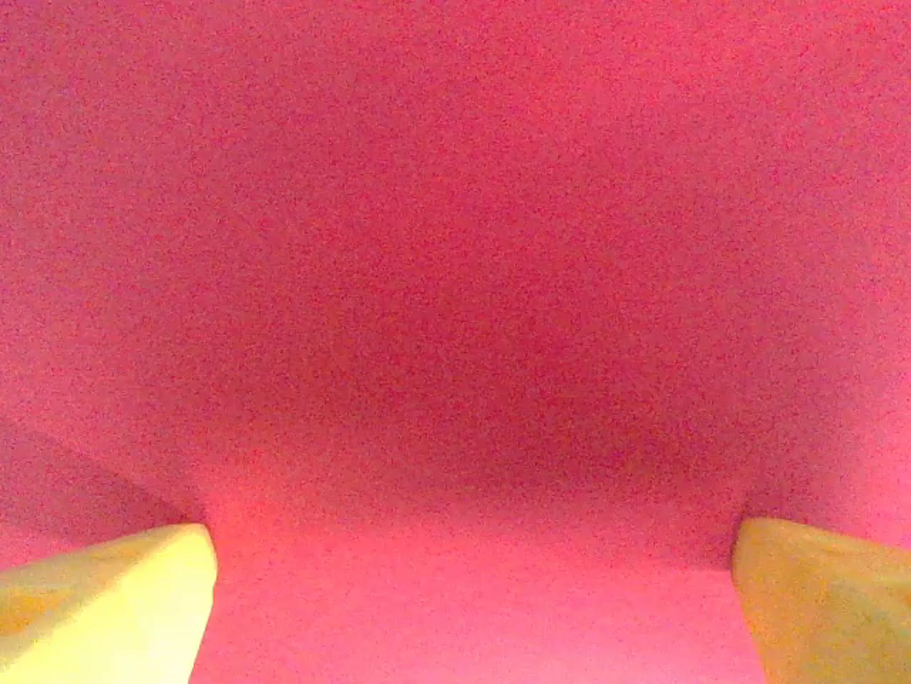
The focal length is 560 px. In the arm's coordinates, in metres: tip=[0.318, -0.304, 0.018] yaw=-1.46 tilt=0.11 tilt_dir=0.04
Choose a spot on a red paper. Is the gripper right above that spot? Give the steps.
Red paper: at (456, 285)
Going straight down, the gripper lands at: (470, 552)
Error right in the picture ≈ -0.002 m
Error up in the picture ≈ 0.046 m
Picture right, in the arm's axes = (cos(yaw), sin(yaw)) = (cos(-1.46), sin(-1.46)) = (0.111, -0.994)
Picture up, in the arm's axes = (-sin(yaw), cos(yaw)) = (0.994, 0.111)
Move = error right * picture right + error up * picture up = -0.002 * (0.111, -0.994) + 0.046 * (0.994, 0.111) = (0.046, 0.007) m
Goal = tip + move = (0.318, -0.304) + (0.046, 0.007) = (0.364, -0.297) m
Distance to move = sqrt(0.046^2 + 0.007^2) = 0.047 m
Lined up (within 0.02 m)? 0.047 >= 0.02, so no
